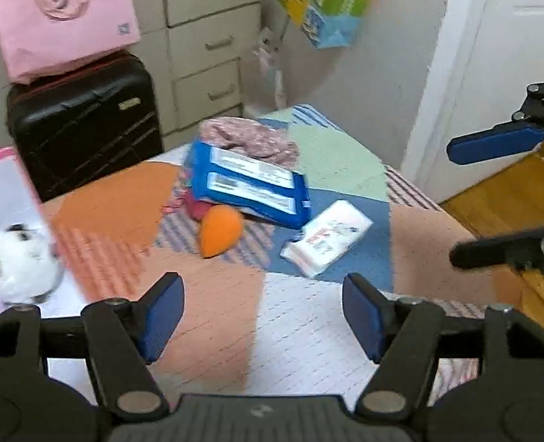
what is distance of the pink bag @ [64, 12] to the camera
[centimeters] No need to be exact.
That's 73 cm.
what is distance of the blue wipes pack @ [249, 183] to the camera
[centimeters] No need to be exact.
That's 41 cm.
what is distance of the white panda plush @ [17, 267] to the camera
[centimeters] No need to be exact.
That's 30 cm.
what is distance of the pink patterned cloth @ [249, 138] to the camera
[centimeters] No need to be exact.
That's 46 cm.
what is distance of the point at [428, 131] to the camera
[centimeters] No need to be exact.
That's 99 cm.
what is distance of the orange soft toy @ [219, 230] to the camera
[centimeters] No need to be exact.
That's 38 cm.
